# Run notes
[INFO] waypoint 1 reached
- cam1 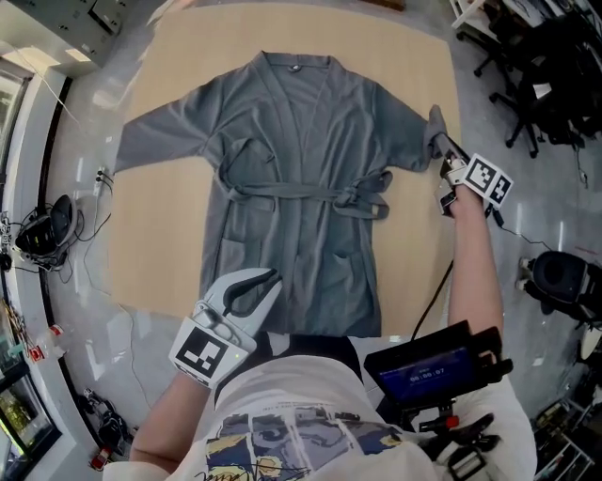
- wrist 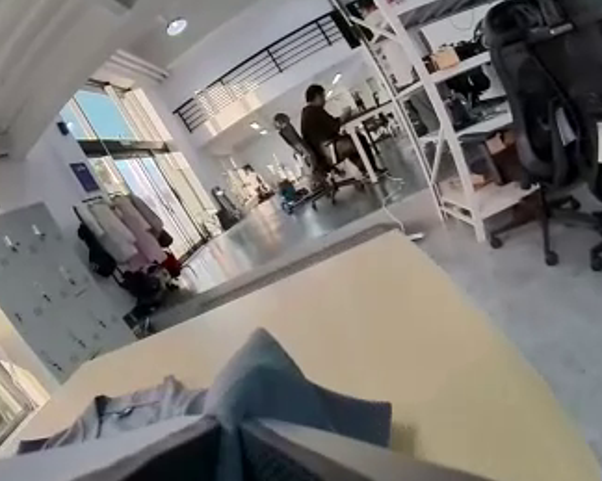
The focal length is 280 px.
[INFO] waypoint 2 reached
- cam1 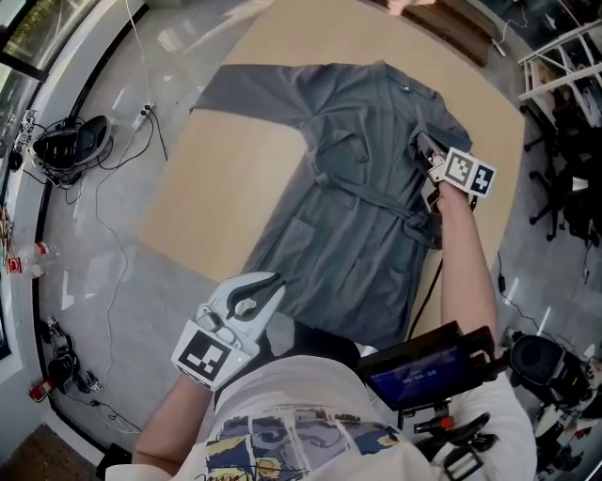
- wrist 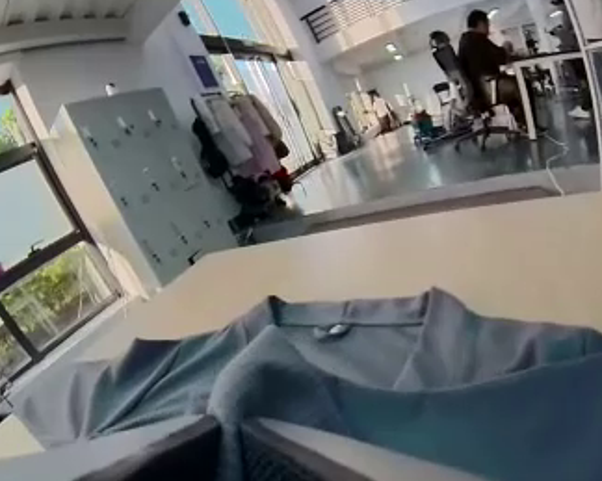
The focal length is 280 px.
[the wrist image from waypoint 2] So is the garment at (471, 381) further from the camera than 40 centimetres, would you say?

No.

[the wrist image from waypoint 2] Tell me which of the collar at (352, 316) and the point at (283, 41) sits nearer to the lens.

The collar at (352, 316).

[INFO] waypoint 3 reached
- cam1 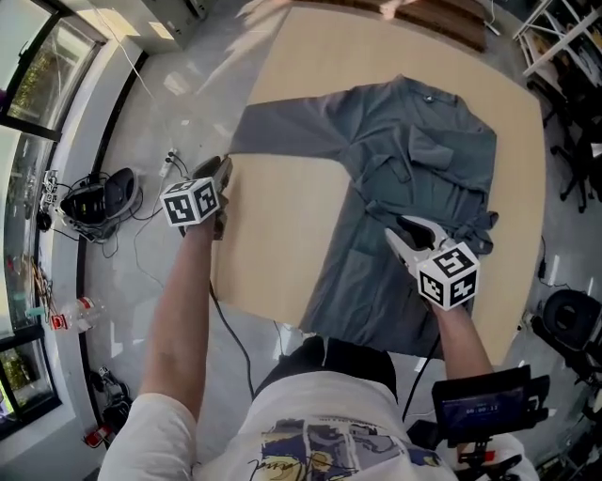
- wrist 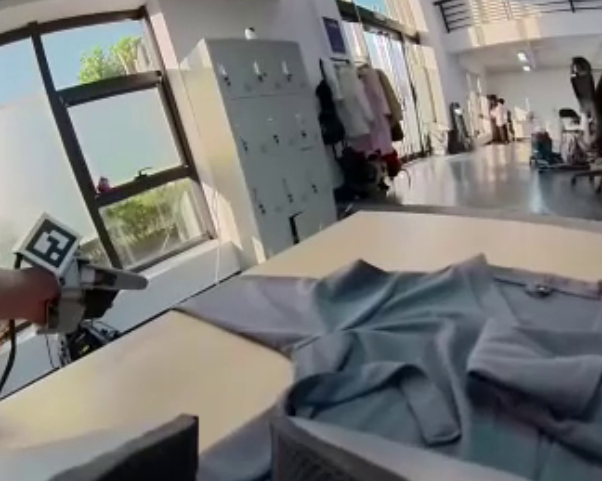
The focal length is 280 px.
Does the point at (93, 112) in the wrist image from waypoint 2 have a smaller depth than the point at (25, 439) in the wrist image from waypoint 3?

No.

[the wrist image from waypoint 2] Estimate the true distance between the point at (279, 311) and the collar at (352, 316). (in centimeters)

9 centimetres.

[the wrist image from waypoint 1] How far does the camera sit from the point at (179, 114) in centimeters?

642 centimetres.

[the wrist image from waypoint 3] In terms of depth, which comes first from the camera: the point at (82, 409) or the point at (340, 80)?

The point at (82, 409).

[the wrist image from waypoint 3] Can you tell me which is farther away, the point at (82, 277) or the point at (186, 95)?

The point at (186, 95).

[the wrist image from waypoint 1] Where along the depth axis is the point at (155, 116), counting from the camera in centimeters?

574 centimetres.

